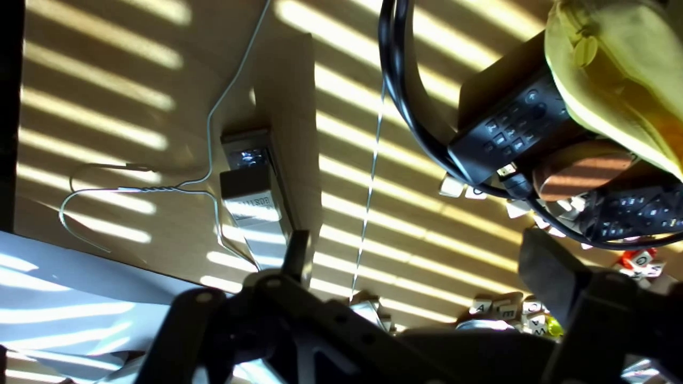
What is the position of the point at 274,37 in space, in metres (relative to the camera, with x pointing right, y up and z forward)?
(-0.044, 0.100, 0.250)

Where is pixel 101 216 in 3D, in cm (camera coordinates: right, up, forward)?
(-18.8, -1.7, 30.4)

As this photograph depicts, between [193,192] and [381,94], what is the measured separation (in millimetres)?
159

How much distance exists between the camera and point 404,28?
0.818ft

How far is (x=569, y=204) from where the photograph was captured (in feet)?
1.11

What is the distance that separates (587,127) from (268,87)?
21.9cm

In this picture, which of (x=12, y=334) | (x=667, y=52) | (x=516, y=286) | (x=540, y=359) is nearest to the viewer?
(x=540, y=359)

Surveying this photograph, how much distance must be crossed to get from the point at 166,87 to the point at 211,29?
1.93 inches

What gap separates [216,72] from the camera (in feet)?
0.84

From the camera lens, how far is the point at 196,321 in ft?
0.32

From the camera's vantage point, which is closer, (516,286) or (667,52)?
(667,52)

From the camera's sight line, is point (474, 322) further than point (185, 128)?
Yes

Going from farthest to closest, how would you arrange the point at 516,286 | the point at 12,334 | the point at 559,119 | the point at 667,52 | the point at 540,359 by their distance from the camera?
the point at 516,286 → the point at 12,334 → the point at 559,119 → the point at 667,52 → the point at 540,359

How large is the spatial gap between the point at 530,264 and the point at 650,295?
0.135 ft

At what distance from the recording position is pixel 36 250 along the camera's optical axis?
0.31 m

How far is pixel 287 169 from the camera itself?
30.2 cm

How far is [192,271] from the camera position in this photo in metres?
0.34

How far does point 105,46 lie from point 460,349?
26.3 cm

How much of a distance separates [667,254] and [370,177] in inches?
12.79

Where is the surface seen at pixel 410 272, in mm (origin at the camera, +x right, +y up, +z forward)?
(64, -75, 375)

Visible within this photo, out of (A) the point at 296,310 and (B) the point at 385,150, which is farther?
(B) the point at 385,150

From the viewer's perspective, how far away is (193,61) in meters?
0.25

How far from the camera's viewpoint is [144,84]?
0.26 m
